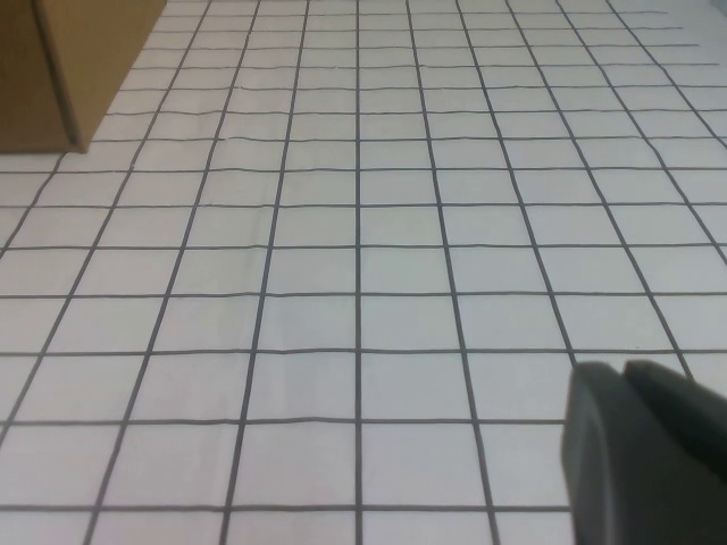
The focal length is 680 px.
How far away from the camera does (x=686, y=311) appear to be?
1.080 ft

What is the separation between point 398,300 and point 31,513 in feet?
0.589

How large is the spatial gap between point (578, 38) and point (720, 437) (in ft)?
1.882

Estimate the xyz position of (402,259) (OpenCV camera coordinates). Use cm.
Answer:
(2.6, -1.1, 36.1)

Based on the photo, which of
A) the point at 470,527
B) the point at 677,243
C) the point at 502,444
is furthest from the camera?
the point at 677,243

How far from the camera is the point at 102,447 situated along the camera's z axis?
0.274m

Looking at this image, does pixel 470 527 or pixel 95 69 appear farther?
pixel 95 69

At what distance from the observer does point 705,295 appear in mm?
337

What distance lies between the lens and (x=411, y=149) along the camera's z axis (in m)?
0.448

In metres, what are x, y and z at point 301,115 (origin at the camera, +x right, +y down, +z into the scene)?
(-0.037, -0.117, 0.487)

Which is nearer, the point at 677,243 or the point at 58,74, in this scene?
the point at 677,243

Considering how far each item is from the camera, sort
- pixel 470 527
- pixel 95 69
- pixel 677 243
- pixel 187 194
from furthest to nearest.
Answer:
pixel 95 69, pixel 187 194, pixel 677 243, pixel 470 527

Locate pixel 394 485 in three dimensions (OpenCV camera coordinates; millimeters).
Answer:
(15, 77, 259)

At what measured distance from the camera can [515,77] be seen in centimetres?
52.9

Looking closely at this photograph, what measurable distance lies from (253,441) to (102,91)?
31.8 cm

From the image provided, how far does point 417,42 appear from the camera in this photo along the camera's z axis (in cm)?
58.3

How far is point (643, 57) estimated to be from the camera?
1.822ft

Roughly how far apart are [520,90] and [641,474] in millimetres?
487

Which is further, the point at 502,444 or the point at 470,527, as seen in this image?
the point at 502,444

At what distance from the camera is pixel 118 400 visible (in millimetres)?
293

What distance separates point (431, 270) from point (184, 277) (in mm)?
127

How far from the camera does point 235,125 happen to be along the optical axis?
476 mm

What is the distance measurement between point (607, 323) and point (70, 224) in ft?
0.955
